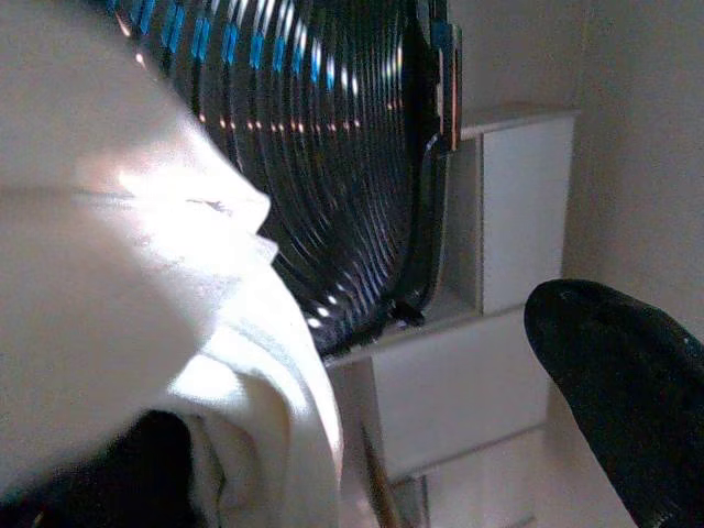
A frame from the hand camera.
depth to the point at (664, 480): 6.4 cm.
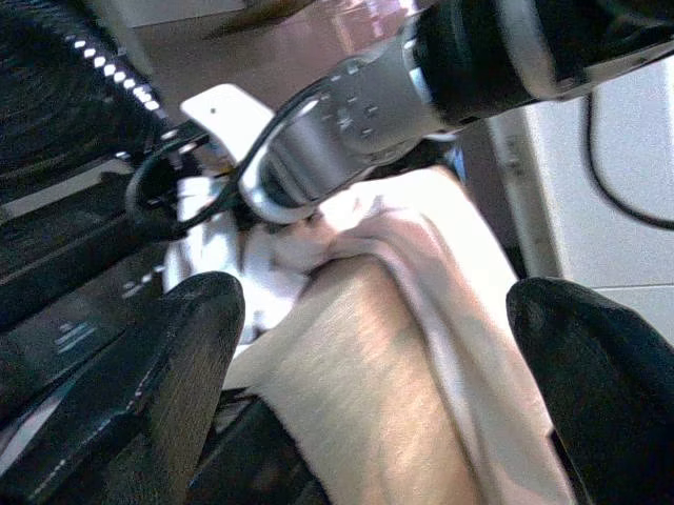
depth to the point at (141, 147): 55.2 cm.
